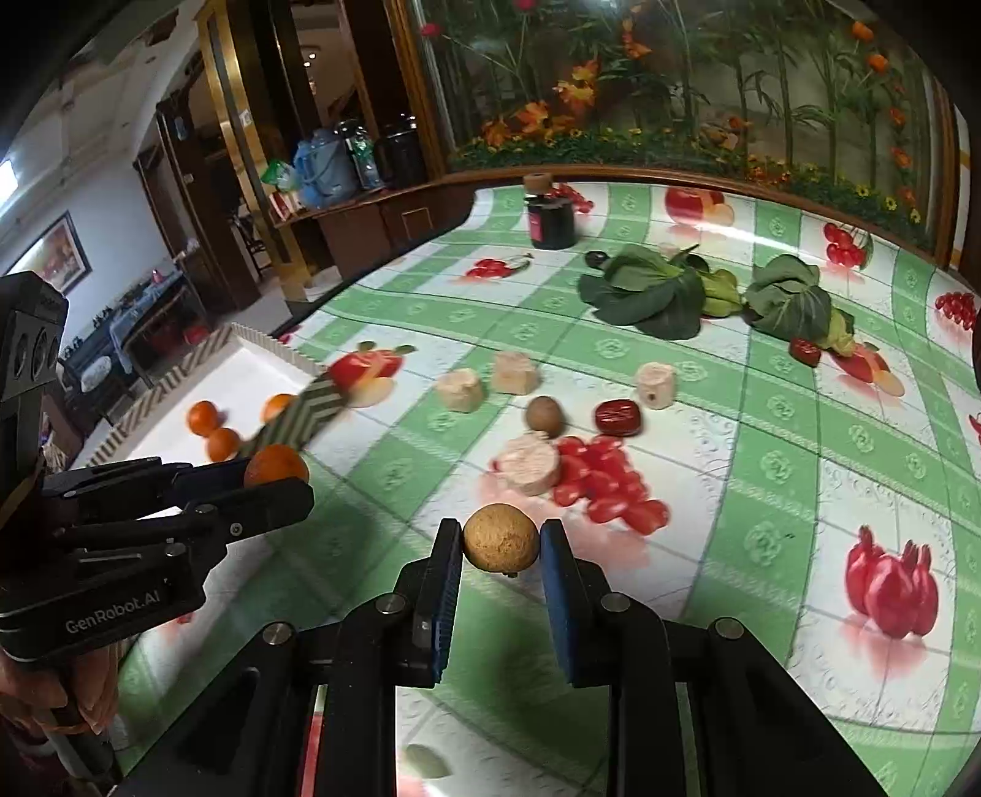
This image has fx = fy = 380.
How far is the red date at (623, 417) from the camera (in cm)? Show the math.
Real span: about 2.5 cm
Edges: (594, 417), (641, 417)
Apparent span = 641 - 594 = 47 px
Distance from the camera = focal length * real span / apparent span = 380 * 2.5 / 47 = 20.2 cm
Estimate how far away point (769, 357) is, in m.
0.22
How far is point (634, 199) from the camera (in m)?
0.39
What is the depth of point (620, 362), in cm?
24.1
